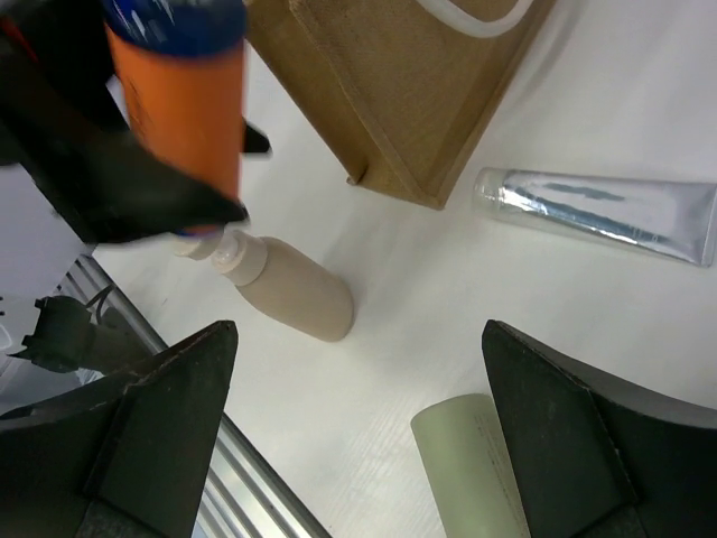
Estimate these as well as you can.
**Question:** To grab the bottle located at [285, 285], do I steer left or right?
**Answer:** left

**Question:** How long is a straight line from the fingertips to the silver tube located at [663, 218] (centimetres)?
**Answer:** 33.6

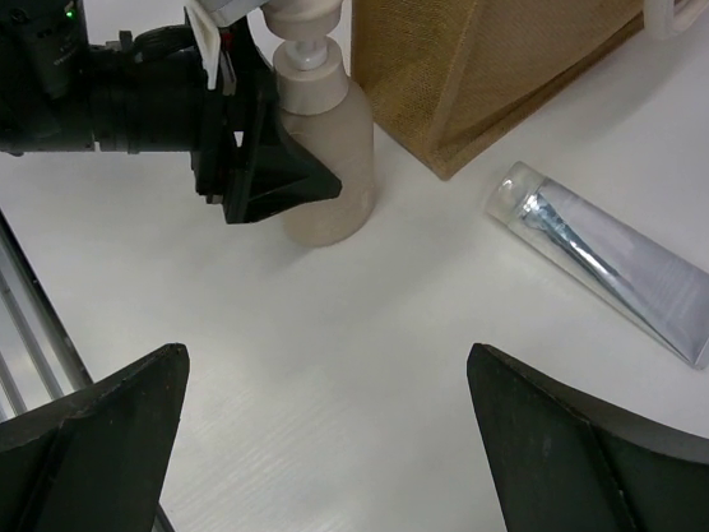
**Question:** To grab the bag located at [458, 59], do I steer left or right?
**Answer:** right

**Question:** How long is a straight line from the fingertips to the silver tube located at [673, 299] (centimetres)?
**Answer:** 34.3

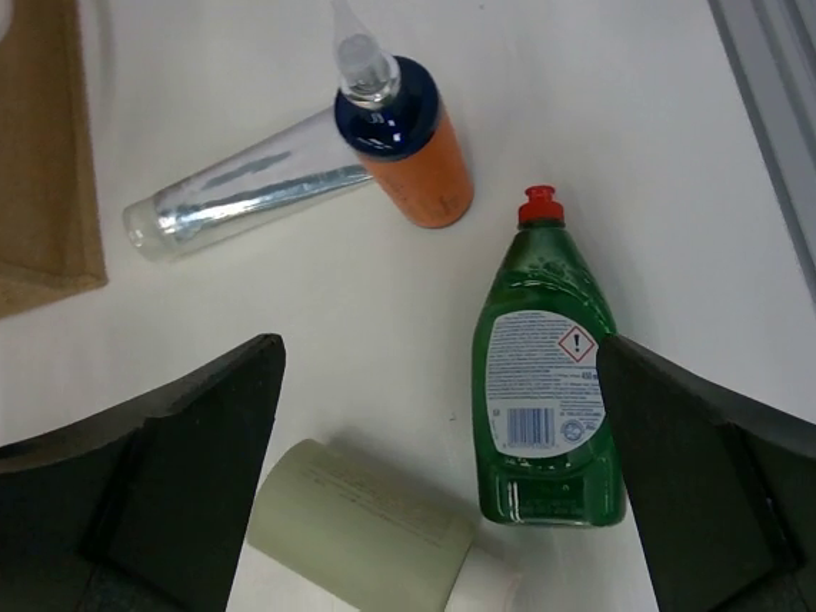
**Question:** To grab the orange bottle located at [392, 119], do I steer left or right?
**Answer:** left

